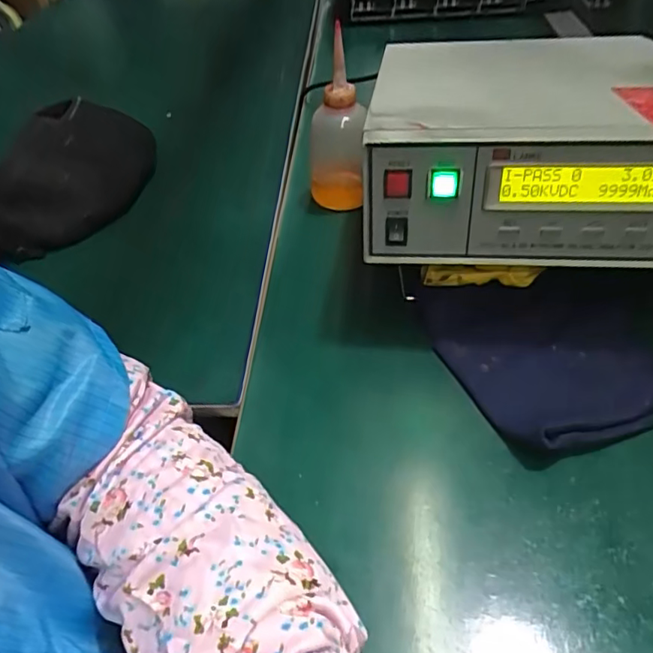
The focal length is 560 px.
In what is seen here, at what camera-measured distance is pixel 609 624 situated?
287mm

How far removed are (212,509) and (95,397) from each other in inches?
3.41

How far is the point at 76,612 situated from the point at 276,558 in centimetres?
11.9

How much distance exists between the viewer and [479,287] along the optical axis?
0.46m

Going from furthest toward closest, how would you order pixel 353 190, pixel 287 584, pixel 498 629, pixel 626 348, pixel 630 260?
pixel 353 190
pixel 626 348
pixel 630 260
pixel 498 629
pixel 287 584

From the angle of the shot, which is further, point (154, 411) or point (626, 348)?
point (626, 348)

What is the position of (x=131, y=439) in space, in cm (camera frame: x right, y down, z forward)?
(-10.7, 6.2, 30.6)

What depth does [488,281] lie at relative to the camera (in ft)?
1.51

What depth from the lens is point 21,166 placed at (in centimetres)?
56.9

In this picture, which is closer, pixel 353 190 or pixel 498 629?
pixel 498 629

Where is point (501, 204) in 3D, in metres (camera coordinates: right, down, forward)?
(0.116, -0.081, 0.371)

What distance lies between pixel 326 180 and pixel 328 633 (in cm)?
46.0

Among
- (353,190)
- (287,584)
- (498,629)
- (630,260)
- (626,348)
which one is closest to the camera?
(287,584)

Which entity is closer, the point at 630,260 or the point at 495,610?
the point at 495,610

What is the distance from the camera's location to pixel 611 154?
34.2 centimetres

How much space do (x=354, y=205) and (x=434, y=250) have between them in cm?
21.8

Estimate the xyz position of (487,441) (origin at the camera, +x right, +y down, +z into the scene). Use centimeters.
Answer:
(10.6, 7.5, 36.7)

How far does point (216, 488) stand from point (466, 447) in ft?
0.54

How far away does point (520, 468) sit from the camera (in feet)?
1.17

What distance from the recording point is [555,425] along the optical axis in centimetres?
34.8

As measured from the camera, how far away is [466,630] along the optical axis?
29.0cm

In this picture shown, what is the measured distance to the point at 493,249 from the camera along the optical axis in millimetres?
387

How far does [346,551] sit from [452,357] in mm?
165
